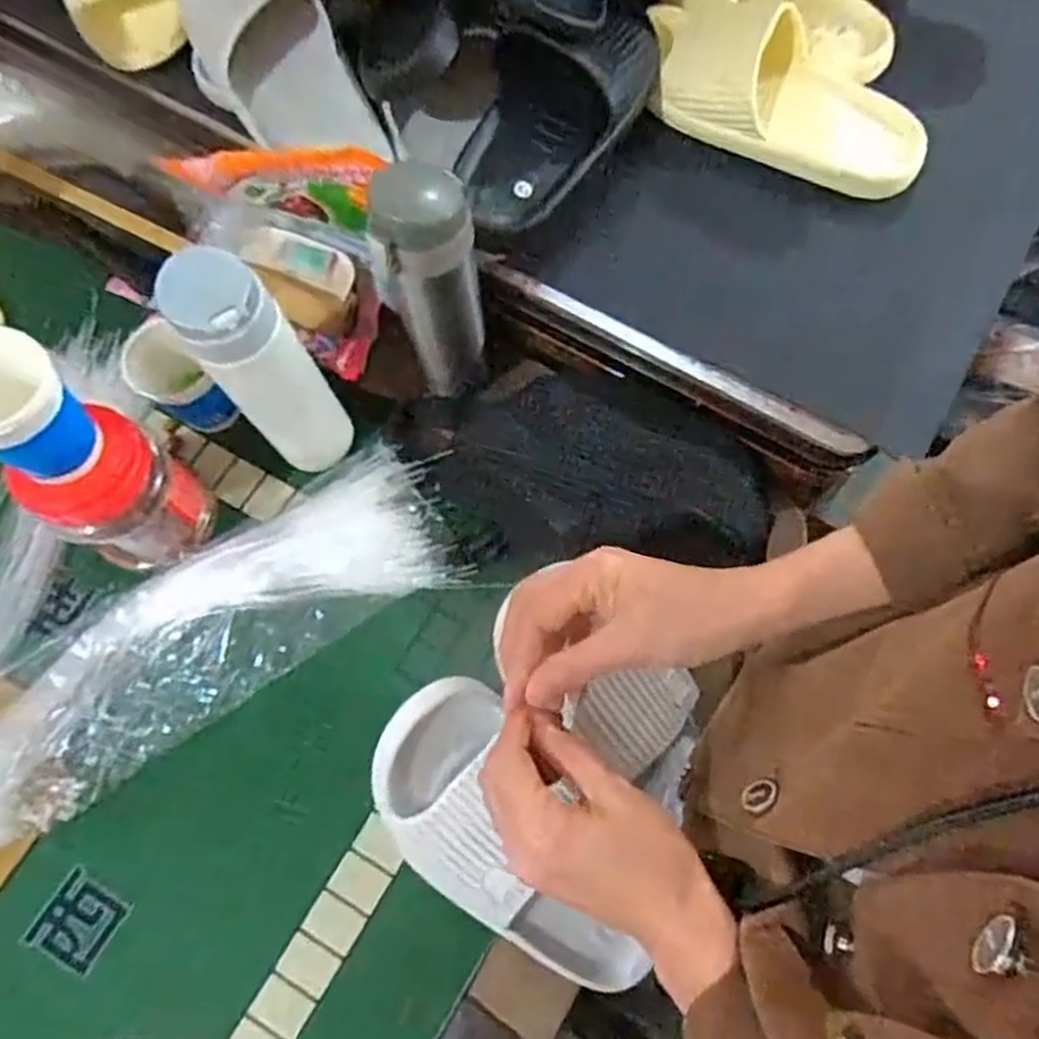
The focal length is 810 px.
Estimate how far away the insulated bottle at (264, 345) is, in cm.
58.9
